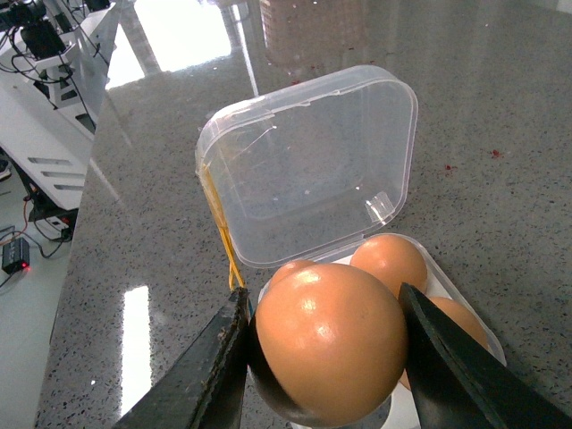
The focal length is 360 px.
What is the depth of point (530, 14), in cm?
50.8
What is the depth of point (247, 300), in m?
0.089
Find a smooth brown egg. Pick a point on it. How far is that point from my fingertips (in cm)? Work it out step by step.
Where the fingertips would meet: at (314, 299), depth ≈ 10.0 cm
Smooth brown egg: at (328, 330), depth ≈ 7.9 cm
Ahead = object depth − fingertip depth = 7.9 − 10.0 = -2.1 cm
Right of the fingertips ≈ 0.1 cm
Down from the fingertips ≈ 0.2 cm
Total distance = √(ahead² + right² + down²) = √((-2.1)² + 0.1² + 0.2²) = 2.1 cm
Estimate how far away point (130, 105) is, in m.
0.541
